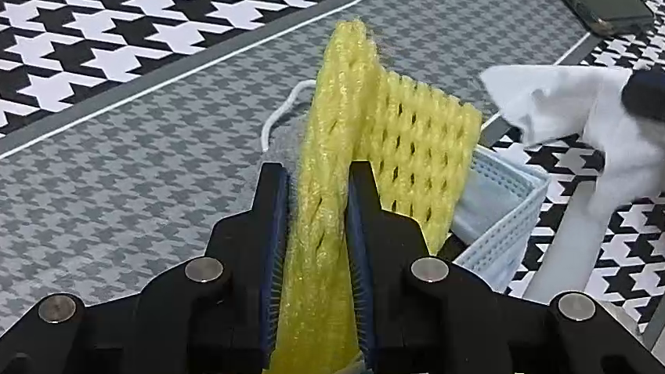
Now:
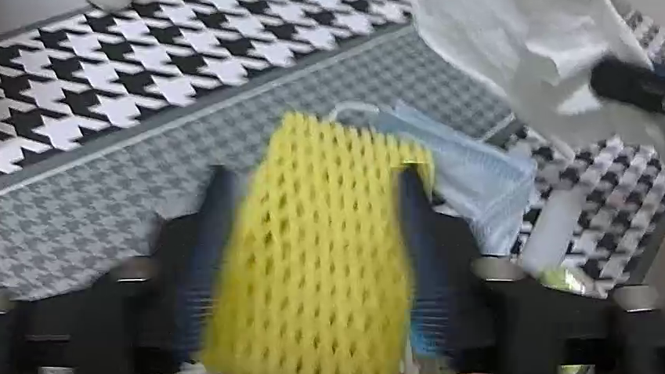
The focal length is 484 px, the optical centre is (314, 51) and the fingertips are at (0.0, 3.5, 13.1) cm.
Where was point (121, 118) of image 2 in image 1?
[52, 100]
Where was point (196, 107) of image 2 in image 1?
[139, 84]
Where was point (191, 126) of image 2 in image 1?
[131, 108]
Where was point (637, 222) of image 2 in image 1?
[660, 250]
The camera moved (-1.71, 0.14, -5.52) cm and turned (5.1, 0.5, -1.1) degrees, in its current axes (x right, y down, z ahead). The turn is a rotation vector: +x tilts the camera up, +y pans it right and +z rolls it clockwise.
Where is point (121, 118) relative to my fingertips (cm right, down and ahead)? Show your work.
In image 1: (52, 100)
Lens distortion: too large to triangulate
Depth by eye ≈ 25.1 cm
Right of the camera ≈ -10.7 cm
Down from the camera ≈ 3.7 cm
From the fingertips = (right, down, depth) − fingertips = (-10.7, 3.7, 25.1) − (0.0, 3.5, 13.1) = (-10.7, 0.2, 12.0) cm
Is that point where the fingertips would close? no
